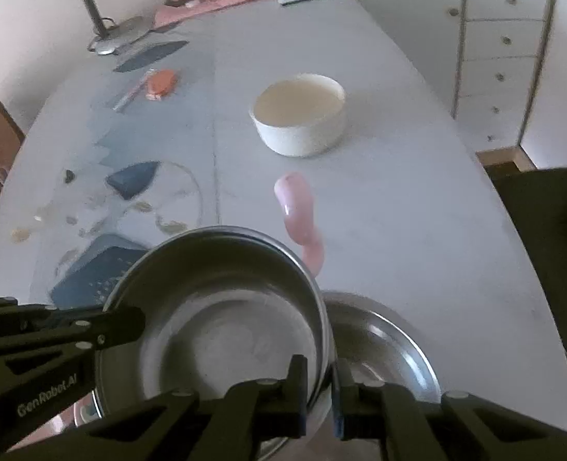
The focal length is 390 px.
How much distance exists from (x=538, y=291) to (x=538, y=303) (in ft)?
0.041

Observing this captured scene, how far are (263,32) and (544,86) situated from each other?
939 millimetres

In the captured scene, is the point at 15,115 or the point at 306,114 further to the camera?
the point at 15,115

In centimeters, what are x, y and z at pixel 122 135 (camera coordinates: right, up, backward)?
(-27.5, 16.6, -60.6)

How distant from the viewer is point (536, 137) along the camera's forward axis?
3.750 ft

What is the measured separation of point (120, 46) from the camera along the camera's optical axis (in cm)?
87.8

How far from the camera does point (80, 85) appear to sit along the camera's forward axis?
0.816 m

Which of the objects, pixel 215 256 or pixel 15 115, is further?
pixel 15 115

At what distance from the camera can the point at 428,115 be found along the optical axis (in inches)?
18.39

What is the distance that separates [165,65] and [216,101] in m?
0.242

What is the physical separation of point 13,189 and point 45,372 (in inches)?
27.78

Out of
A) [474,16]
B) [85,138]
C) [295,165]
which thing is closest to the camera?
[295,165]

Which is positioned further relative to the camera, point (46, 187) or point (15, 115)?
point (15, 115)

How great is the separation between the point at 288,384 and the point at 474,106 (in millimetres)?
1266

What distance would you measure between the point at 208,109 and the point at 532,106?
1.146 metres

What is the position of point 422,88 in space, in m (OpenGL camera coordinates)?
(0.194, 0.209, -0.504)

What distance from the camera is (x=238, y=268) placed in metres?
0.187

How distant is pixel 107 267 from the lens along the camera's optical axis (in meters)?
0.440

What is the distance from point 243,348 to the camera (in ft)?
0.595

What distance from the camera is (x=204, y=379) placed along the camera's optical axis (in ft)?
0.585

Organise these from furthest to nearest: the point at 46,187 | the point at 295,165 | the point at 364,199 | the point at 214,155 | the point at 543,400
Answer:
the point at 46,187 → the point at 214,155 → the point at 295,165 → the point at 364,199 → the point at 543,400

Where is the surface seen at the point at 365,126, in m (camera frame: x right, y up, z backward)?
(0.103, 0.136, -0.477)

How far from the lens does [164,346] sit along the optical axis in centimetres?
18.6
